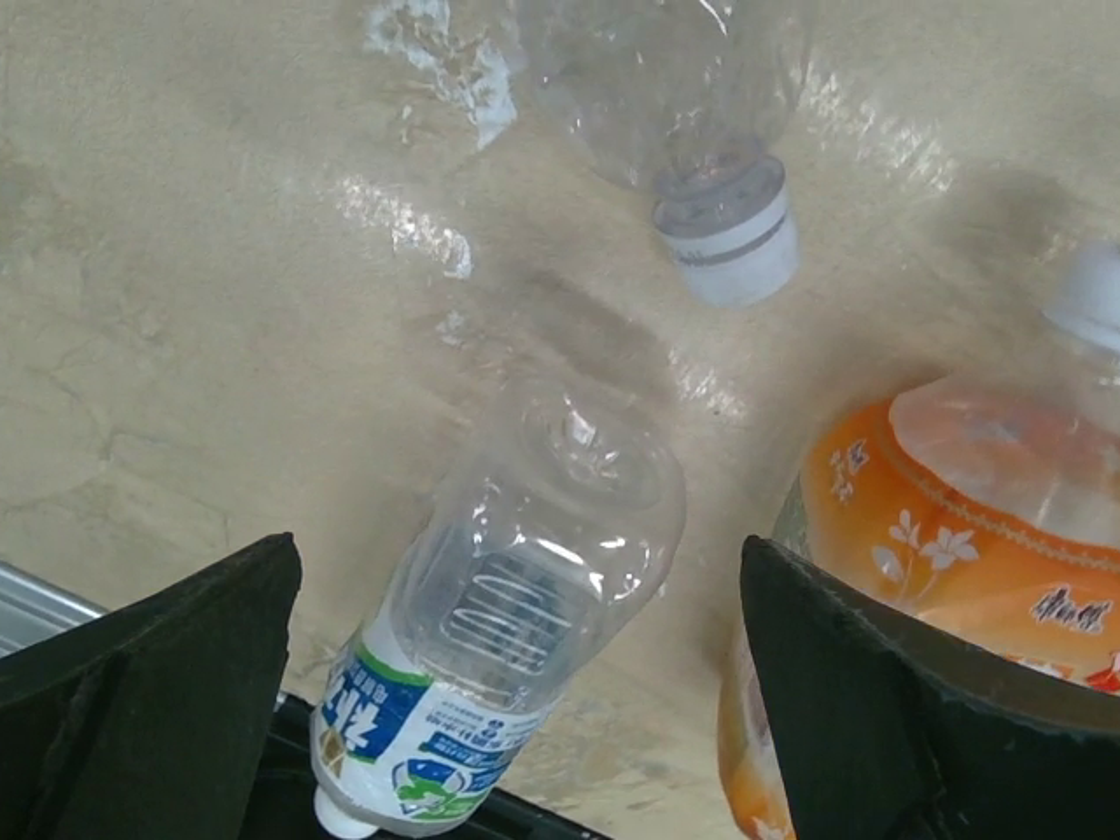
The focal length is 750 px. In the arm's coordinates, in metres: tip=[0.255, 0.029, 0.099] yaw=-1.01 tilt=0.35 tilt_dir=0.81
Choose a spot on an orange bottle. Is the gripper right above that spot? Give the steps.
Orange bottle: at (998, 503)
Spot straight below the gripper: (557, 362)
Offset right in the picture ~ 0.103 m
Offset up in the picture ~ 0.000 m
Picture right, in the arm's axes = (cos(yaw), sin(yaw)) = (cos(-1.01), sin(-1.01)) = (0.532, -0.847)
Picture up, in the arm's axes = (-sin(yaw), cos(yaw)) = (0.847, 0.532)
Move = offset right * picture right + offset up * picture up = 0.103 * (0.532, -0.847) + 0.000 * (0.847, 0.532) = (0.055, -0.087) m
Target = tip + move = (0.255, 0.029) + (0.055, -0.087) = (0.310, -0.058) m
Distance to move = sqrt(0.055**2 + (-0.087)**2) = 0.103 m
Lined up (within 0.02 m)? 0.103 >= 0.02, so no
